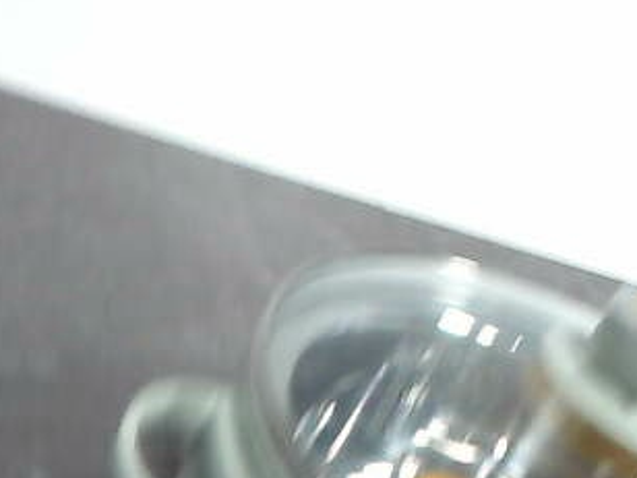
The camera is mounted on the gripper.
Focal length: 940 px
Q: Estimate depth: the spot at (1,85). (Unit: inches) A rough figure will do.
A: 30 in.
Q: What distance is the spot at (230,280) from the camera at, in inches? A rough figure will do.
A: 25 in.
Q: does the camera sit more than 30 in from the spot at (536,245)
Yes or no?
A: Yes.
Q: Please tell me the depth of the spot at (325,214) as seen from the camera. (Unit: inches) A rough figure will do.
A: 33 in.
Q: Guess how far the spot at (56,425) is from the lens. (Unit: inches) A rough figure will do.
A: 17 in.
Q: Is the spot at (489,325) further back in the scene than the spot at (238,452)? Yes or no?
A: Yes.
